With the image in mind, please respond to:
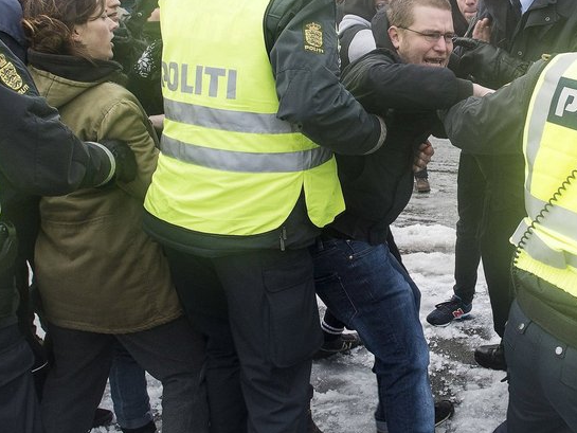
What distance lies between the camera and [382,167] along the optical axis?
2543 mm

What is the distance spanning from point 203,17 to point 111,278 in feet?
3.18

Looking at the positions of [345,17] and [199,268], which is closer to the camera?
[199,268]

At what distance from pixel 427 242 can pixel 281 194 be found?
347cm

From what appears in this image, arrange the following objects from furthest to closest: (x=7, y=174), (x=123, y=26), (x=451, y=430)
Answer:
(x=123, y=26)
(x=451, y=430)
(x=7, y=174)

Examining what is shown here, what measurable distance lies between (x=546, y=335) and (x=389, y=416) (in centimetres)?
94

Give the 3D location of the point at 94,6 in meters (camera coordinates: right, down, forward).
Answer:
(-0.68, -0.74, 2.58)

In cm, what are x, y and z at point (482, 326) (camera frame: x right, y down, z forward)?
(112, 64, 412)

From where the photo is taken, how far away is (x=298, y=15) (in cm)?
212

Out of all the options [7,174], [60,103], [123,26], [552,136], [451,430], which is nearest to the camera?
[552,136]

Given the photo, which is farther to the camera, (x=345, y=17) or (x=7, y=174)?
(x=345, y=17)

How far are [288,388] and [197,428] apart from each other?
1.74ft

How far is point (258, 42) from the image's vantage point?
215cm

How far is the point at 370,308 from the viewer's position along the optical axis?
102 inches

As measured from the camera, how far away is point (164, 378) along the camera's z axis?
111 inches

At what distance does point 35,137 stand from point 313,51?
823 millimetres

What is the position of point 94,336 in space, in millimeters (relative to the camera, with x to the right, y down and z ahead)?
(-695, 430, 2745)

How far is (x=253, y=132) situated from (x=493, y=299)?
1863 mm

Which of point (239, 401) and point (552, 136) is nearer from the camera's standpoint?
point (552, 136)

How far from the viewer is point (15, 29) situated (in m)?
3.07

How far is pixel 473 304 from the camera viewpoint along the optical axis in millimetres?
4425

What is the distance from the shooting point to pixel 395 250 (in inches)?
126

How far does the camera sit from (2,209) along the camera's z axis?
8.22 feet
